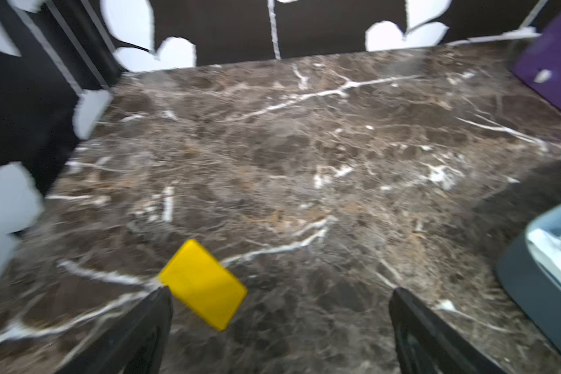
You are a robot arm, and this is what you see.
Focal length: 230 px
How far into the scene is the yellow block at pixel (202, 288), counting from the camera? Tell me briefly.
The yellow block at pixel (202, 288) lies at roughly 5.9 inches from the camera.
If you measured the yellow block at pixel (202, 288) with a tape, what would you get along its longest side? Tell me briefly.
A ruler laid along the yellow block at pixel (202, 288) would read about 2.3 inches.
